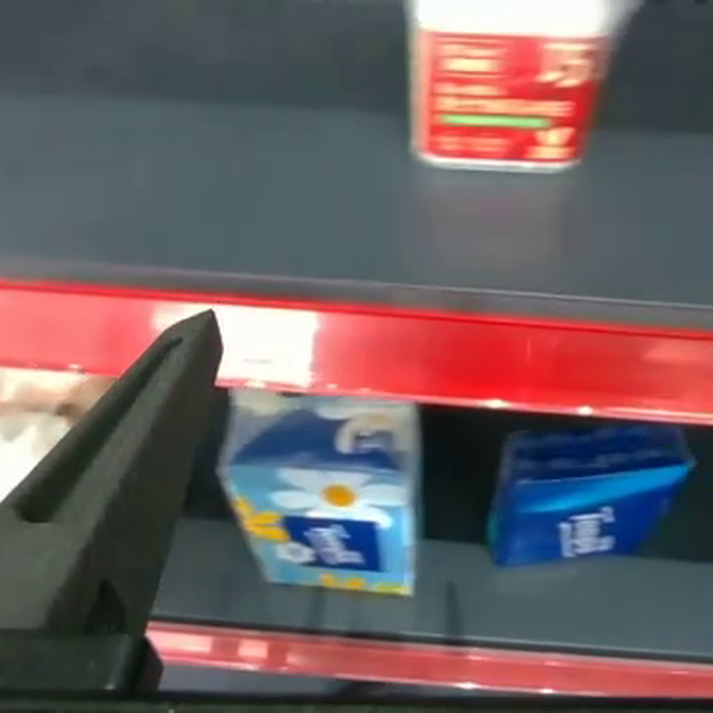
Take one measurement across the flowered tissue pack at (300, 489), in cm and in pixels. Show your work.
True size ≈ 13.8 cm
Endpoints: (225, 484), (416, 498)
Size in the image = sqrt((416 - 225)^2 + (498 - 484)^2) = 192 px
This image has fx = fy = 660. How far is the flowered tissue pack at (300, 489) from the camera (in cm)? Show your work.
Depth = focal length * true size / size in the image = 660 * 13.8 / 192 = 47.4 cm
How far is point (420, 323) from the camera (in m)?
0.26
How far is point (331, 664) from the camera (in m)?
0.58
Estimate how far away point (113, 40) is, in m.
0.42
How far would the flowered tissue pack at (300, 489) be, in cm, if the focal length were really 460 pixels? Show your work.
Depth = focal length * true size / size in the image = 460 * 13.8 / 192 = 33.1 cm
